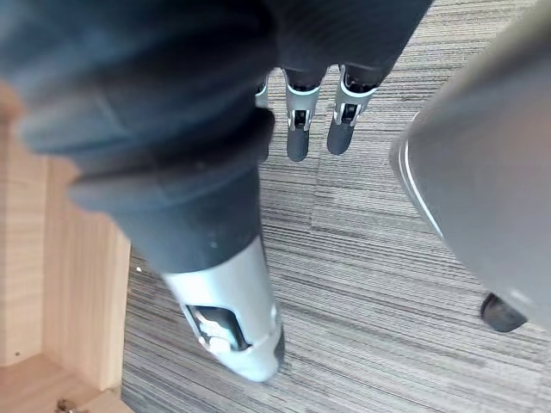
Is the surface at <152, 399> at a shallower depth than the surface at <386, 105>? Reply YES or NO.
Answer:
NO.
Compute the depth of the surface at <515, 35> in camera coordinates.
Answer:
~8.7 cm.
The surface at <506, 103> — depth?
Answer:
~8.9 cm.
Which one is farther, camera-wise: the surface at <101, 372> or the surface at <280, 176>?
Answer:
The surface at <101, 372>.
